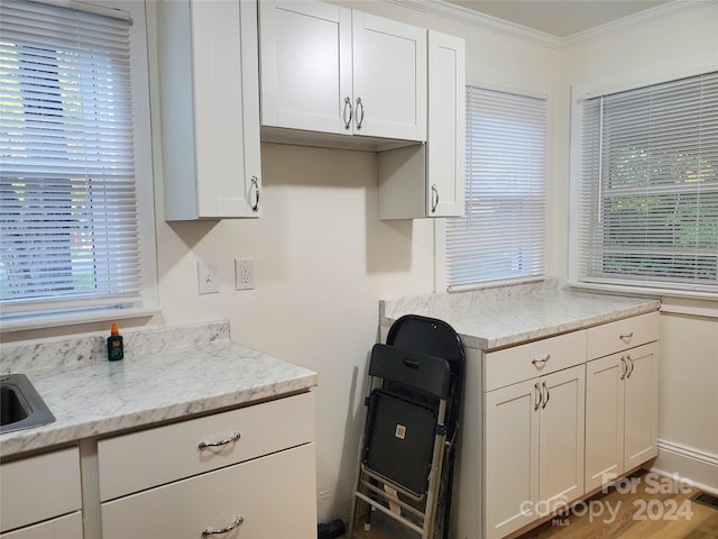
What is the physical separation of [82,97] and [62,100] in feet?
0.22

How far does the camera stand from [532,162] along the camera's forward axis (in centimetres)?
333

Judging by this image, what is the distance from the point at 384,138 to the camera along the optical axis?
2.26 m

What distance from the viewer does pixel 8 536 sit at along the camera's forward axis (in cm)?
126

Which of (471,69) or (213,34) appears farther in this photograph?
(471,69)

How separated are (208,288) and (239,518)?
0.90 meters

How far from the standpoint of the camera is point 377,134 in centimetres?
221

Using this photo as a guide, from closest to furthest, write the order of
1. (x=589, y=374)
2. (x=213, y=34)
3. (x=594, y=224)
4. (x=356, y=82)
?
(x=213, y=34), (x=356, y=82), (x=589, y=374), (x=594, y=224)

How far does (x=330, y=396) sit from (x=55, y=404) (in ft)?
4.27

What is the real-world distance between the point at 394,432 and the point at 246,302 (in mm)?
842

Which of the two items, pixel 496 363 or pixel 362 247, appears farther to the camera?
pixel 362 247

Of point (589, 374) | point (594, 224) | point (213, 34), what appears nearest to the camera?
point (213, 34)

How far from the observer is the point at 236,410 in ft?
5.20

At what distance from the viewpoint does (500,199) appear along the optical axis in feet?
10.4

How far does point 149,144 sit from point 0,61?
0.50 m

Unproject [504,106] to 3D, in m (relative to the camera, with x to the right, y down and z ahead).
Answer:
(0.84, -0.94, 3.15)

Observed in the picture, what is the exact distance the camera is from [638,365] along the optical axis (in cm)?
287

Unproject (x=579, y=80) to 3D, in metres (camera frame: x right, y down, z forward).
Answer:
(1.34, -1.15, 3.33)

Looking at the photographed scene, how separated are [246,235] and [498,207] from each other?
1584 millimetres

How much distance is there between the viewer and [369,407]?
2445 millimetres

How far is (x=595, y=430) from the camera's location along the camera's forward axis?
2656 mm

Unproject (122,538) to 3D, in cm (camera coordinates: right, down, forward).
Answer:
(-62, 70, 143)

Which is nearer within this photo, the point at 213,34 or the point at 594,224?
the point at 213,34
